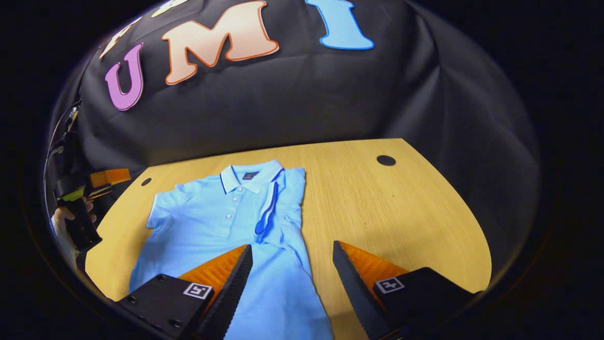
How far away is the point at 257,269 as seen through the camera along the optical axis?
0.189 metres

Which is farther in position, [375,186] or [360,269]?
[375,186]

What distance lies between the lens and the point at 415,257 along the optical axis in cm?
17.2

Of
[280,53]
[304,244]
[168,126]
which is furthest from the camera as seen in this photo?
[168,126]

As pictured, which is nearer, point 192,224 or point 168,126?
point 192,224

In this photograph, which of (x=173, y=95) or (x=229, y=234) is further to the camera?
(x=173, y=95)

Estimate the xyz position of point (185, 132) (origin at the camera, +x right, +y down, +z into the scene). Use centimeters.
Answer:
(-38.1, -14.6, 43.9)

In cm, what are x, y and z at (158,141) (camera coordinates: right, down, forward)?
(-53.3, -12.8, 44.0)

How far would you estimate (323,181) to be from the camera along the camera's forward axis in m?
0.353

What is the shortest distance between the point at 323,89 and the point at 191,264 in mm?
542

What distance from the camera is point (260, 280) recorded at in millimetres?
175

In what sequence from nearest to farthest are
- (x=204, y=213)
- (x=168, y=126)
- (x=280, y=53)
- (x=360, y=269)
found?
1. (x=360, y=269)
2. (x=204, y=213)
3. (x=280, y=53)
4. (x=168, y=126)

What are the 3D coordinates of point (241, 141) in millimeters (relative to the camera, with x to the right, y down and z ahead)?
(-190, -102, 493)

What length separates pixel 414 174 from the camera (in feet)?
1.099

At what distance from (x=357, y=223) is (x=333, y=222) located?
4.0 centimetres

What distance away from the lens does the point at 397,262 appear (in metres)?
0.174

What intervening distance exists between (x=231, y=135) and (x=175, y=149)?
0.244m

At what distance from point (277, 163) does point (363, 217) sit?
0.832 ft

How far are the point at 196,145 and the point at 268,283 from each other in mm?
517

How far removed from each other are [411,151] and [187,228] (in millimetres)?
614

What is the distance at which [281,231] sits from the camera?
23.4 centimetres

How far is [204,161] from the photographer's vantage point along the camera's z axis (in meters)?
0.493

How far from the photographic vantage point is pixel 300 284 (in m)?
0.167
